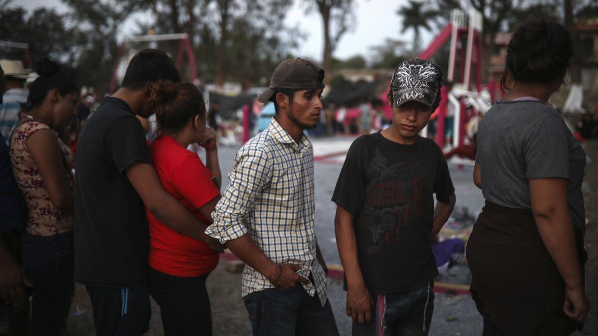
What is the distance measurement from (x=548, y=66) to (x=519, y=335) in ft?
3.44

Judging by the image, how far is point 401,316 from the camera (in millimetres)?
2422

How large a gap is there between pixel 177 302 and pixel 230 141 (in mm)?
17037

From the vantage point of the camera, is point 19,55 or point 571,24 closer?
point 571,24

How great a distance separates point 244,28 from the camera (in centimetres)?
3841

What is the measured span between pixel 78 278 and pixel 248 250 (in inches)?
36.8

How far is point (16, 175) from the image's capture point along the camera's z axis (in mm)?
2973

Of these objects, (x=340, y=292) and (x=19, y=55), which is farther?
(x=19, y=55)

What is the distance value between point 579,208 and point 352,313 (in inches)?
40.7

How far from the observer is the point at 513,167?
2012 mm

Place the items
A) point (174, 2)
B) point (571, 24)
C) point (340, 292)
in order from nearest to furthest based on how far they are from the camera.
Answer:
point (340, 292)
point (571, 24)
point (174, 2)

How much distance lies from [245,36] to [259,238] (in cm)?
3863

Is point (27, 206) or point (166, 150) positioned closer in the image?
point (166, 150)

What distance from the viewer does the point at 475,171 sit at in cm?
246

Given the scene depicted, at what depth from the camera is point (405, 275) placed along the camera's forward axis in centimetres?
233

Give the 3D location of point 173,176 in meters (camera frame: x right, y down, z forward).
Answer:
(-0.60, 0.04, 2.48)

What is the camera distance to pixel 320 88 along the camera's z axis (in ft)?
8.05

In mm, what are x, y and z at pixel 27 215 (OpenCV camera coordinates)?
(-1586, 275, 3043)

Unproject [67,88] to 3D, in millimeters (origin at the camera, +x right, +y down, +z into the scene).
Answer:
(-1486, -509, 3340)

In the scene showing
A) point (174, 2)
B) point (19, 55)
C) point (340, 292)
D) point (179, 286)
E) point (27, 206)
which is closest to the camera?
point (179, 286)

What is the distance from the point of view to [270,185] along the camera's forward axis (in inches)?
91.9

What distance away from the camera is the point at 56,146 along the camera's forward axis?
2930mm

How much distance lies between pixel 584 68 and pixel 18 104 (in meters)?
7.74
